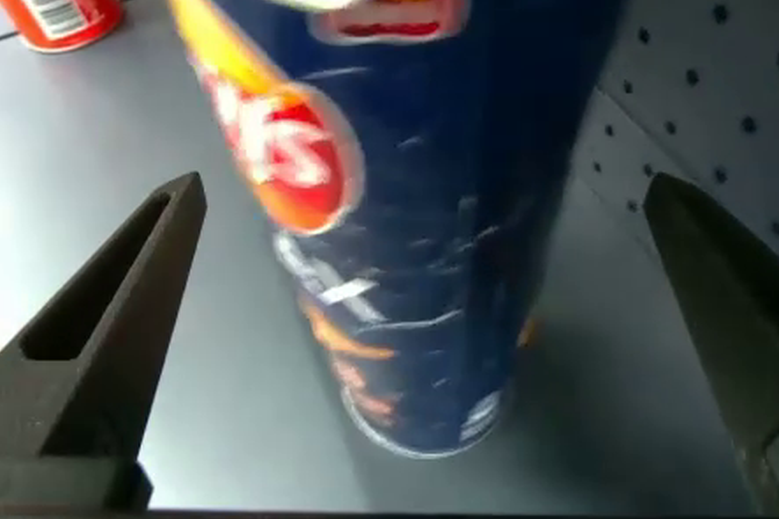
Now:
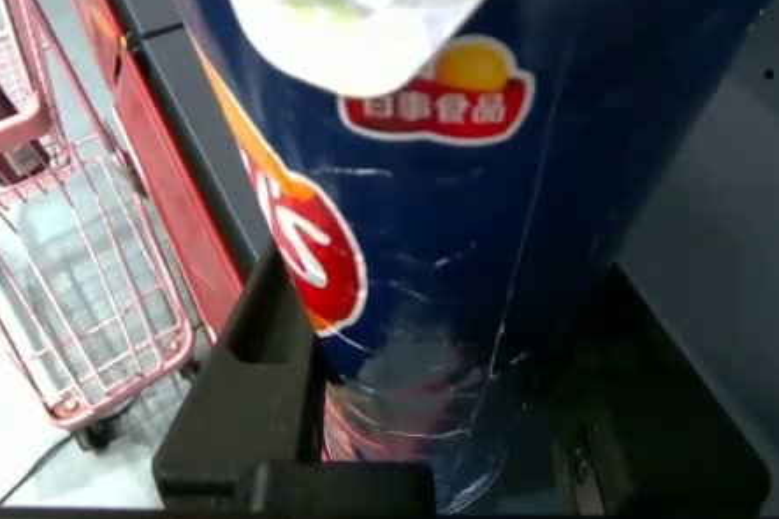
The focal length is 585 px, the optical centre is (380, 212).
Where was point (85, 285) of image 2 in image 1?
hidden
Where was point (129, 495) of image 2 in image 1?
hidden
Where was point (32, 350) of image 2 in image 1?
hidden
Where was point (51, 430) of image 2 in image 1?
hidden
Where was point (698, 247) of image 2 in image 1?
hidden
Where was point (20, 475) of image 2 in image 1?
hidden
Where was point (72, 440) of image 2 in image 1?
hidden
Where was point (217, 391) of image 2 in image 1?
on the gripper
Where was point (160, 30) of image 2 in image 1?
out of view
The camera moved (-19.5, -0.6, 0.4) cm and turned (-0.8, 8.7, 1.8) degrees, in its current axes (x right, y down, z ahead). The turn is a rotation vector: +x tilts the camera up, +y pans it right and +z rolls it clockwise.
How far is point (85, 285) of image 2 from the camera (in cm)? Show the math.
Match in image 1: hidden, so can't triangulate
Depth ≈ 121.0 cm
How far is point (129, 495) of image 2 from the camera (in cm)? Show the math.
Match in image 1: hidden, so can't triangulate
Depth ≈ 100.3 cm
